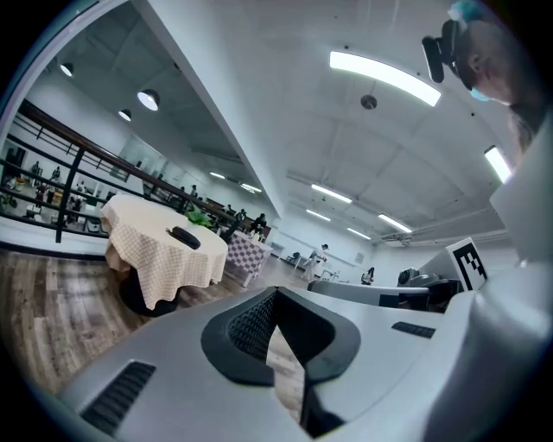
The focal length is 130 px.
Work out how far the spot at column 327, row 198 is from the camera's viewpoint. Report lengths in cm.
about 547.0 centimeters
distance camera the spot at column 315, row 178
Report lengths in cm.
about 456.8 centimeters
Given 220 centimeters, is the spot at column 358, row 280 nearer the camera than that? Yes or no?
no
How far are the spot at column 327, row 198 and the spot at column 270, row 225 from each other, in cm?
about 288.9 centimeters
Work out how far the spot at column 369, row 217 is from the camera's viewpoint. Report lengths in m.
about 4.944 meters
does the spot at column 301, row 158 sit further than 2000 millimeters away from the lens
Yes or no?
yes
